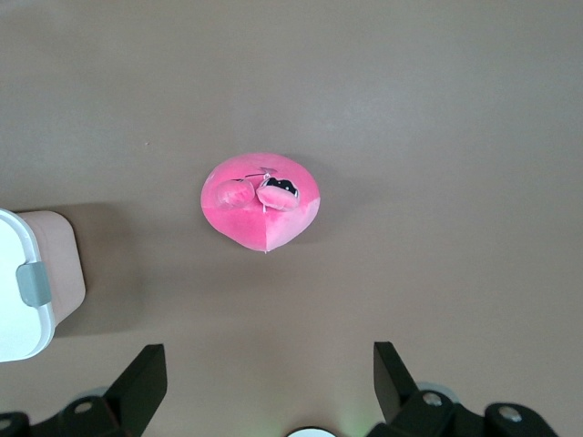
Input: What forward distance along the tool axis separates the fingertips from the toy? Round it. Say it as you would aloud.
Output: thirty-one centimetres
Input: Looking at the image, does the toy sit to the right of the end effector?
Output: no
